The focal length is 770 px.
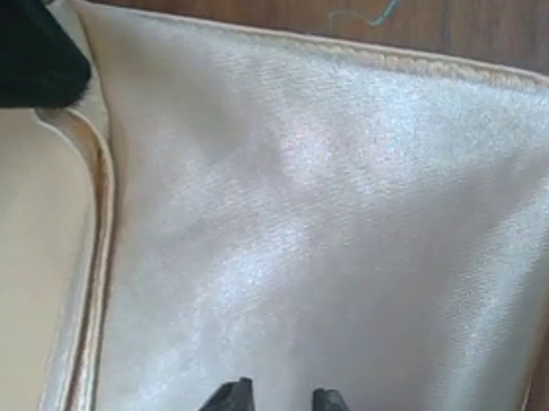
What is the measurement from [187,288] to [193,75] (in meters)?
0.05

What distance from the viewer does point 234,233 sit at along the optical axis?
0.18 meters

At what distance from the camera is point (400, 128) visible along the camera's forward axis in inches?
6.57

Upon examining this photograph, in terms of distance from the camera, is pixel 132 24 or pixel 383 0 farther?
pixel 132 24

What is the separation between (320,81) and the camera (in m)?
0.17

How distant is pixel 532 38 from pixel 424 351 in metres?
0.07

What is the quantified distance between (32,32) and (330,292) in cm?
8.7

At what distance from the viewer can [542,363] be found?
154 millimetres

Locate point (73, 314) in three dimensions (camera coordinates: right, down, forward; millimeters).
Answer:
(-50, 28, 194)

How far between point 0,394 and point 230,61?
10.5cm

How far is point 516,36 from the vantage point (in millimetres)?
161

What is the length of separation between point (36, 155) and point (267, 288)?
0.07m

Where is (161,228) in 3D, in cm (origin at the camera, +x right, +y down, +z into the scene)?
(-2.7, 0.6, 18.7)

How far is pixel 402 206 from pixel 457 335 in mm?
30

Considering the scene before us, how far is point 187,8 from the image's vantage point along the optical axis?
19.0 centimetres

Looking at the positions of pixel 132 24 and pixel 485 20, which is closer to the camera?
pixel 485 20

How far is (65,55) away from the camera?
18.2 centimetres

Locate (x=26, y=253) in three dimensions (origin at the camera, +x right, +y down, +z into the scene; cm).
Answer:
(-6.3, 1.3, 20.0)

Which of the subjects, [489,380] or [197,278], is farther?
[197,278]

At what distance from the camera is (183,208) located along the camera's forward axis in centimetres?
18.5

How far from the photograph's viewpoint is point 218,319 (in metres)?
0.18
